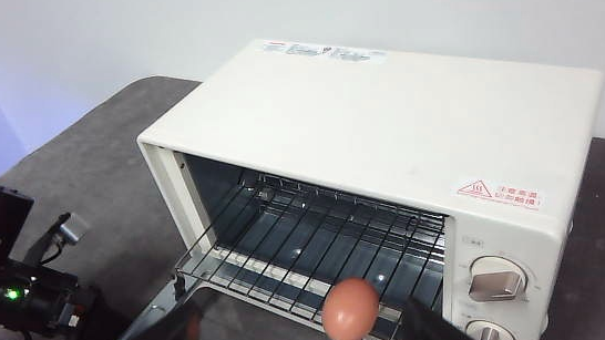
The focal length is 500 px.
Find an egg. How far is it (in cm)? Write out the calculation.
Position in the image: (350, 308)
Edges: (322, 310), (378, 310)
Size in the image = 378 - 322 = 56 px
Actual size ≈ 4.7 cm
Distance from the camera = focal length * actual size / size in the image = 500 * 4.7 / 56 = 42.0 cm
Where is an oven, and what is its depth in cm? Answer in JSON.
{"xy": [417, 174], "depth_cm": 36.3}
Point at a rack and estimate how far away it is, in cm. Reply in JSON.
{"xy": [282, 238], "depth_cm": 59.5}
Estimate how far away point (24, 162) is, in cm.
85.2
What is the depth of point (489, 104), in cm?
41.6
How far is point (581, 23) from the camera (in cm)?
59.4
